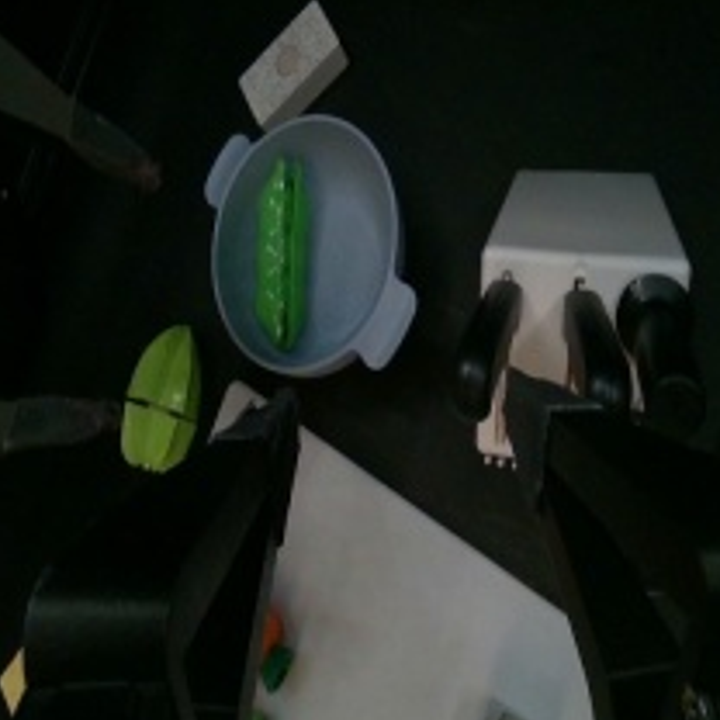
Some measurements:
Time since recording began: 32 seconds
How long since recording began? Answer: It has been 32 seconds since recording began.
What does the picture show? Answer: A dim view past two dark gripper fingers shows a two-handled bowl holding a green toy-like item, a pale block with black-handled utensils, and a white board on a dark surface.
Which is closer: the white knife block seen at <590, 230>, the surface at <50, 500>? Answer in JSON. Answer: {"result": "white knife block seen at <590, 230>"}
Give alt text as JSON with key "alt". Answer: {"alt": "Robot gripper over a dark surface with a bowl, a white board and a holder of black-handled utensils"}
How far is the point seen at <282, 209> from me, looking through this camera in inches? Answer in JSON. Answer: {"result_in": 14.1}
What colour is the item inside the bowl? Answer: Bright green
